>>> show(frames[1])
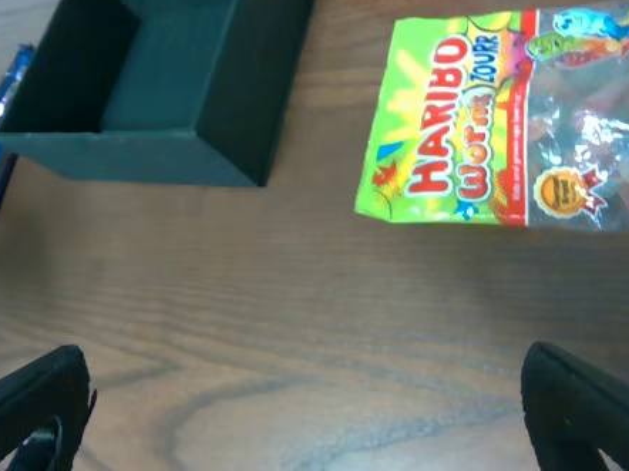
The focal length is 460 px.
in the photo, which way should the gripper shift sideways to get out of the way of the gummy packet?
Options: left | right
left
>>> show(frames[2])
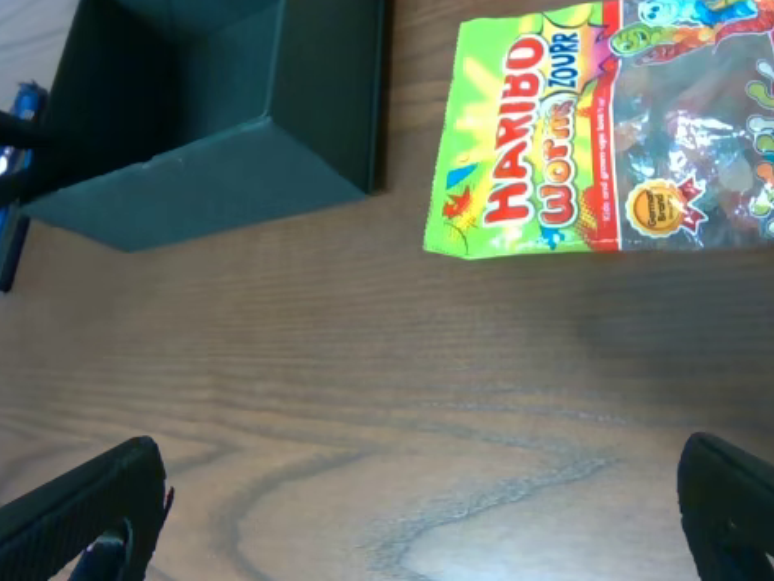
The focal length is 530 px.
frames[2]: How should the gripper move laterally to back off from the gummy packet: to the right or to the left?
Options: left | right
left
